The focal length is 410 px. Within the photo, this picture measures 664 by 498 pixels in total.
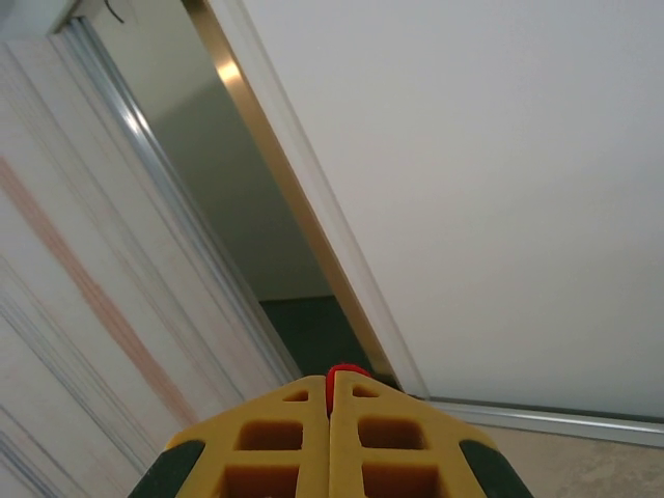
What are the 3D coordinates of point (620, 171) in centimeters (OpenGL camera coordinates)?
(36.9, 9.5, -51.3)

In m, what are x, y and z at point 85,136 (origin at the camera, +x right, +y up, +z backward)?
(-0.442, 0.199, -0.734)

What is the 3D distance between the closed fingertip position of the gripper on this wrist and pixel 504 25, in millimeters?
541

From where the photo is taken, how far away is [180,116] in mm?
2913

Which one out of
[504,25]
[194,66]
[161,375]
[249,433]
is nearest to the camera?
[249,433]

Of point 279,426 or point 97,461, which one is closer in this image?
point 279,426

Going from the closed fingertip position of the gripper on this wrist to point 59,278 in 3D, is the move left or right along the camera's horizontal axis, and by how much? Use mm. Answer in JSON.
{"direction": "left", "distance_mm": 450}

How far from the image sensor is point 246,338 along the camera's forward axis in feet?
3.093

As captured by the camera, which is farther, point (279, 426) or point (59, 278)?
point (59, 278)

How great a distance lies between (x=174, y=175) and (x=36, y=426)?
494 millimetres

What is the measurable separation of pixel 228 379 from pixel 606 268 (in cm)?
74.2

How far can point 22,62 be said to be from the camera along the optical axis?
2.202ft

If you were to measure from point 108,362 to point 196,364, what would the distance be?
0.581ft

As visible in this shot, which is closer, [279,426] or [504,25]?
[279,426]

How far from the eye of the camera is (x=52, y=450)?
634 mm

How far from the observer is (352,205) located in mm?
759

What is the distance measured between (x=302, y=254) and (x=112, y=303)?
7.701 feet

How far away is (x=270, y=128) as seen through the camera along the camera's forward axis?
741 millimetres

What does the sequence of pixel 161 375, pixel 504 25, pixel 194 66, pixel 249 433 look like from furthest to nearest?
pixel 194 66 → pixel 161 375 → pixel 504 25 → pixel 249 433

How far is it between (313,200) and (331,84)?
0.223 m

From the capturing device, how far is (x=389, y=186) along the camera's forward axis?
2.280ft

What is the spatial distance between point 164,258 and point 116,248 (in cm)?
9.4

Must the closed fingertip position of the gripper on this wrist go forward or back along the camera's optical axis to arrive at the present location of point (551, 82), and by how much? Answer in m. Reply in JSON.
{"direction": "forward", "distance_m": 0.405}

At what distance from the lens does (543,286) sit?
65.0 cm

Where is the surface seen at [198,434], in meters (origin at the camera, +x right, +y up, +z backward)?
(-0.021, -0.031, -0.066)

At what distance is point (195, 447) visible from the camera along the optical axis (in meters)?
0.062

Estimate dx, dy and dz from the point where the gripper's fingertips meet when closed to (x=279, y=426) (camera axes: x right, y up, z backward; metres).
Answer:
(-0.010, 0.002, 0.021)
